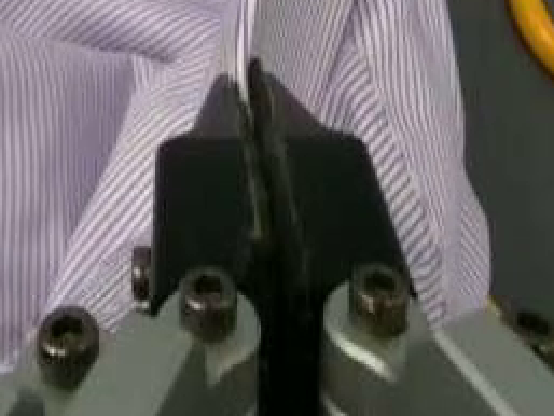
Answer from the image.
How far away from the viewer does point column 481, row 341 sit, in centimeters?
~8.2 cm.
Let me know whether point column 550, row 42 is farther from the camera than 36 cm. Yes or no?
No.
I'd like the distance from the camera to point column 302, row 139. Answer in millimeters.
~121 mm.
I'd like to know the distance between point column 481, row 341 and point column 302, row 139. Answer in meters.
~0.047 m.
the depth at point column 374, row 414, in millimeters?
~92 mm.
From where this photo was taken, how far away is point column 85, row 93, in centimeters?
~18.6 cm.
